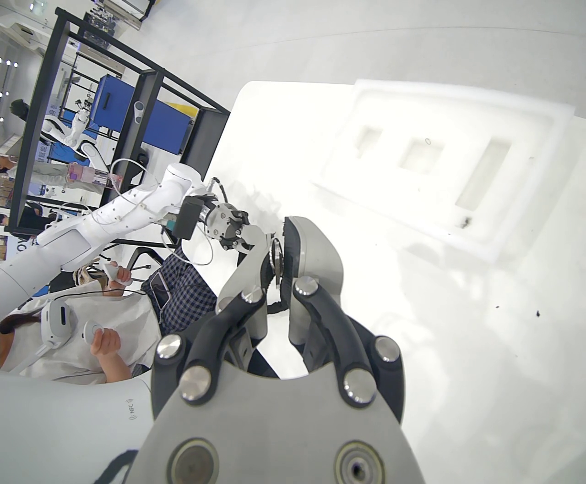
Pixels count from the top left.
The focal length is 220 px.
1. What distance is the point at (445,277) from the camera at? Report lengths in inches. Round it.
Close to 12 in.
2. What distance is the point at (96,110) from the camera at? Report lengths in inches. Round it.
Close to 60 in.
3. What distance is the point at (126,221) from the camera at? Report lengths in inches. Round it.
Close to 18 in.
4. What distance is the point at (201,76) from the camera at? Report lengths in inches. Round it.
Close to 85 in.
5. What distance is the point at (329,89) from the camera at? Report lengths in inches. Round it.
Close to 18 in.
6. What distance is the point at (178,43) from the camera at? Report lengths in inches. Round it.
Close to 109 in.
